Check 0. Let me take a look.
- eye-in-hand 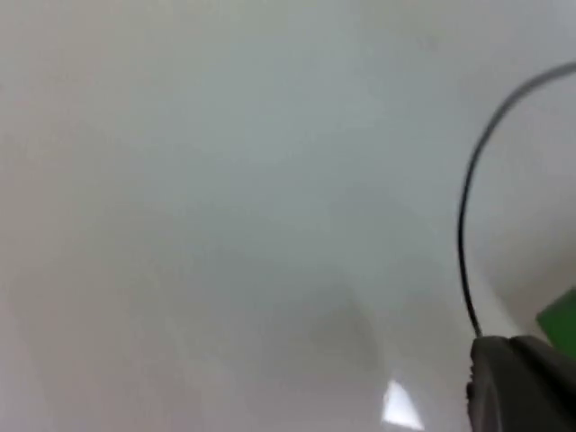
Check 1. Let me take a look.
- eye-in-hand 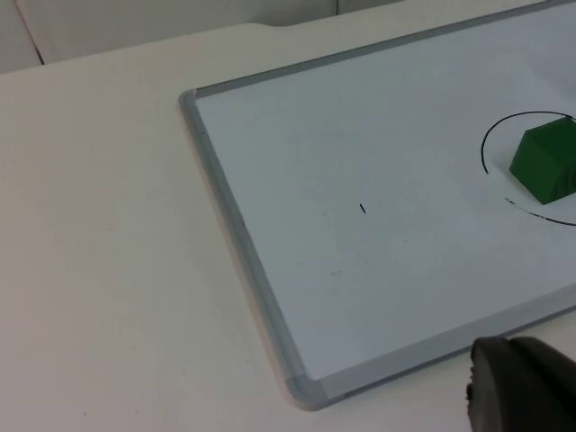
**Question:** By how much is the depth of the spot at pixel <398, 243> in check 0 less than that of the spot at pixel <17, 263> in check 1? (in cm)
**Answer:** 29.5 centimetres

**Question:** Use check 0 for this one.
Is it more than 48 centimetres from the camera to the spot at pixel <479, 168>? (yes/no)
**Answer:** no

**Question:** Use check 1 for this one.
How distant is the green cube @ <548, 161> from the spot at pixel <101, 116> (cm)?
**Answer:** 45.4 centimetres

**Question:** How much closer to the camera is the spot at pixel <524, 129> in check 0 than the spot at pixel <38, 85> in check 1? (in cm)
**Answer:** 45.4 centimetres

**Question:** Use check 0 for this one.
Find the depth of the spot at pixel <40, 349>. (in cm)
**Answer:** 16.8 centimetres

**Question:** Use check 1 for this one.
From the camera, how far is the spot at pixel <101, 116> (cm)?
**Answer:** 61.1 centimetres

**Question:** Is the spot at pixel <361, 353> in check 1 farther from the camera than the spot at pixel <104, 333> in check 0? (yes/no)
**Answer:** yes

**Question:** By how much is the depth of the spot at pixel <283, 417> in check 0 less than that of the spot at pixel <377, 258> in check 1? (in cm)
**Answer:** 29.6 centimetres

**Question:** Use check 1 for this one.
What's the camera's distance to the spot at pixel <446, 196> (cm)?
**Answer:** 51.1 centimetres

